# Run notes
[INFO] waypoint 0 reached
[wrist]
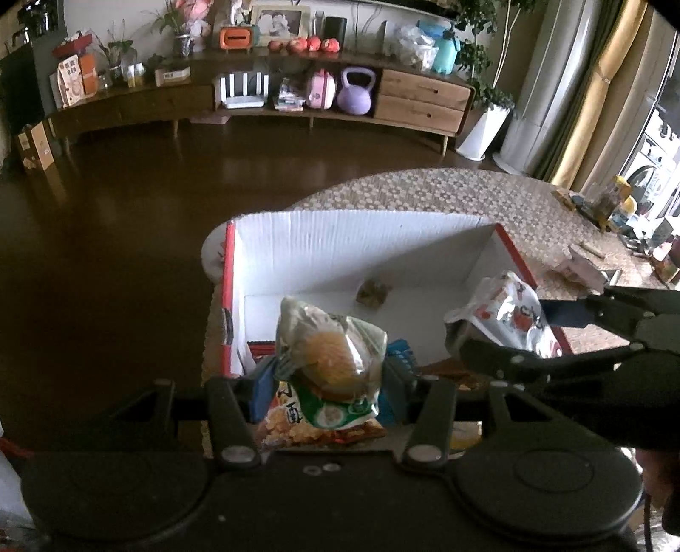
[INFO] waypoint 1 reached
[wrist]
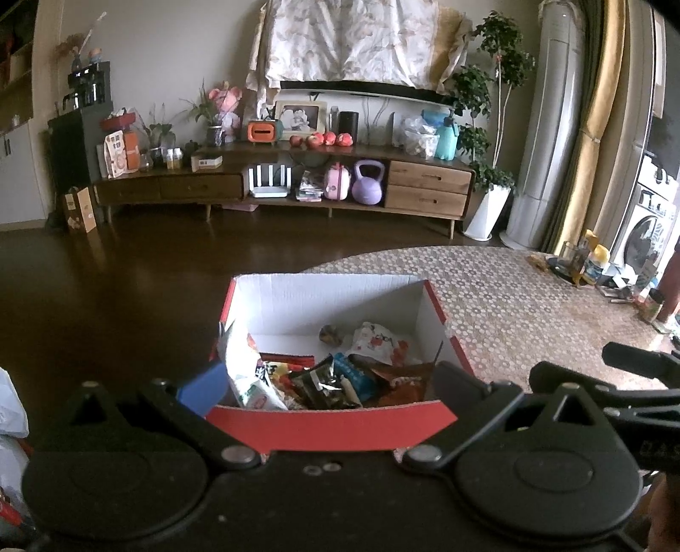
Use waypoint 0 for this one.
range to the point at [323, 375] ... 13 cm.
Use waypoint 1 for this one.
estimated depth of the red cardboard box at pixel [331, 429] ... 28 cm.
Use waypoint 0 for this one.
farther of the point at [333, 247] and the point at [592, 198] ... The point at [592, 198].
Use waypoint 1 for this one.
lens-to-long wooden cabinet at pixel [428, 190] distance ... 172 cm.
